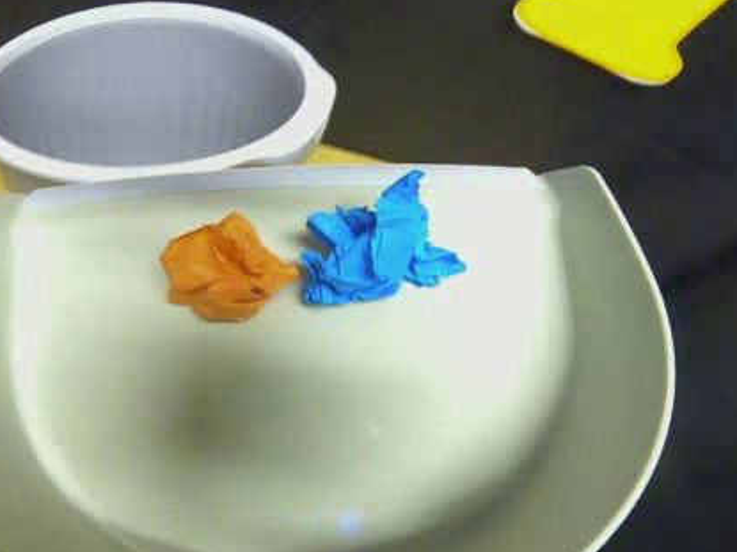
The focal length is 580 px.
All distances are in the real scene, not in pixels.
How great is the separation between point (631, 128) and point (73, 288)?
19.76 inches

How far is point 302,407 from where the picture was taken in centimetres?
16.3

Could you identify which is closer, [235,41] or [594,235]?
[594,235]

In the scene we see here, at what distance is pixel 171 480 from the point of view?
0.487 feet

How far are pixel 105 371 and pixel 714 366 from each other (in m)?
0.663

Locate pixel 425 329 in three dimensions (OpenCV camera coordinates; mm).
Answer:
(18, 18, 175)

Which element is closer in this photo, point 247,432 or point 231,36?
point 247,432

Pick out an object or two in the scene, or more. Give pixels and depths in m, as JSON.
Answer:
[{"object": "orange paper wad", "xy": [226, 268], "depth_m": 0.168}, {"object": "white garbage bin", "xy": [148, 98], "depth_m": 0.440}, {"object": "dustpan", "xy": [293, 419], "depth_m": 0.161}, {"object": "blue paper wad", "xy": [380, 249], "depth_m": 0.169}]

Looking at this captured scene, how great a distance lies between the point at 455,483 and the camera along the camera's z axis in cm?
15.4

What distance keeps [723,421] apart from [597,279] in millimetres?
572

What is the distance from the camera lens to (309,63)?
365mm

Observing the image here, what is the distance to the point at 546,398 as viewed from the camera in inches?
6.50

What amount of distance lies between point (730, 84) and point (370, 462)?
1.570ft

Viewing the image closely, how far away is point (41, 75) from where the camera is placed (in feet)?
1.155

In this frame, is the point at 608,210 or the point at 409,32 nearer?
the point at 608,210

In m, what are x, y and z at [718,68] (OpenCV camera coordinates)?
(0.298, -0.211, 0.386)

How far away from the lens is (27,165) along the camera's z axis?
0.243 meters

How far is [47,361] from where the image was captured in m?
0.161
